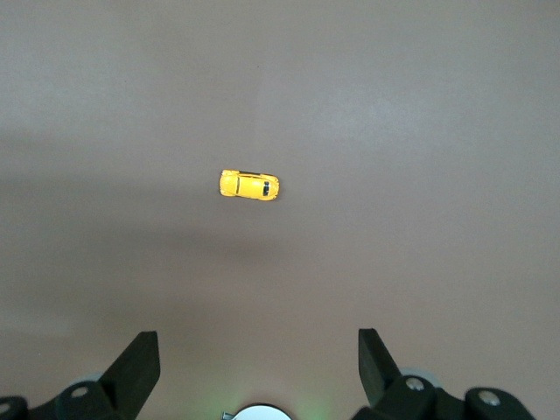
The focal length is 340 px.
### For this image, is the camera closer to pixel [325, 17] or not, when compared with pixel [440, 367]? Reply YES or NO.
YES.

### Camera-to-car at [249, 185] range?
578 mm.

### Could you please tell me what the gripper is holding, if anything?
Nothing; it's open and empty.

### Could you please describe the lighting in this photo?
The lighting is soft and a little dim, with faint reflections on the grey surface.

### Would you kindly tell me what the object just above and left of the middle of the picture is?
A yellow toy car.

